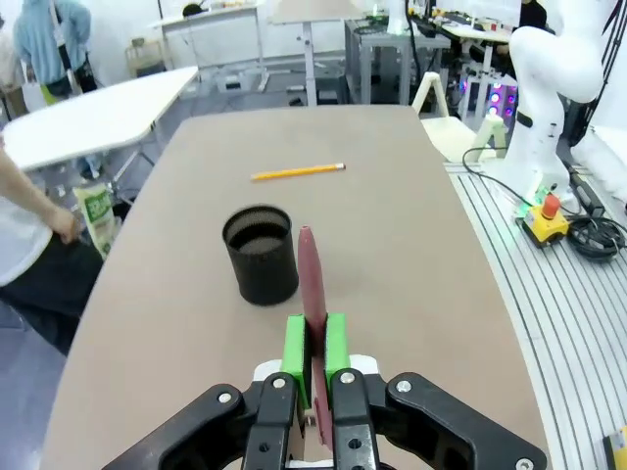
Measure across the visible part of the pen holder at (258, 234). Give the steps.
Real size ≈ 12.5 cm
Opposite edges: (253, 207), (267, 305)
Size in the image = √((267 − 253)² + (305 − 207)²) = 99 px
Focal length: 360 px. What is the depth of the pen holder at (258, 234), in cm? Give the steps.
Depth = focal length × real size ÷ size in the image = 360 × 12.5 ÷ 99 = 45.5 cm
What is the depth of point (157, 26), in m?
2.96
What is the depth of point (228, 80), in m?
3.34
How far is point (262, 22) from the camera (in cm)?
352.4
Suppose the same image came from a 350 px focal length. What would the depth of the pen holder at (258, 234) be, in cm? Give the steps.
Depth = focal length × real size ÷ size in the image = 350 × 12.5 ÷ 99 = 44.2 cm
